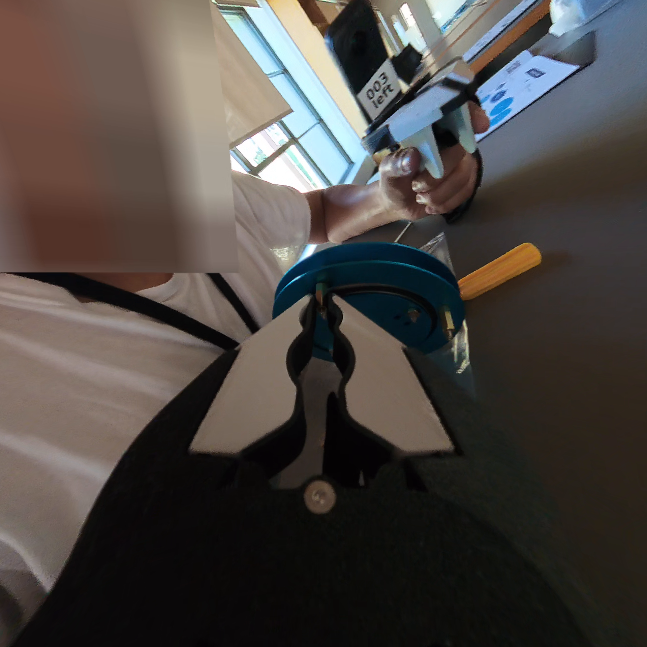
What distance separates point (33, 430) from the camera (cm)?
17.6
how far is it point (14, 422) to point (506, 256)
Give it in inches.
13.6
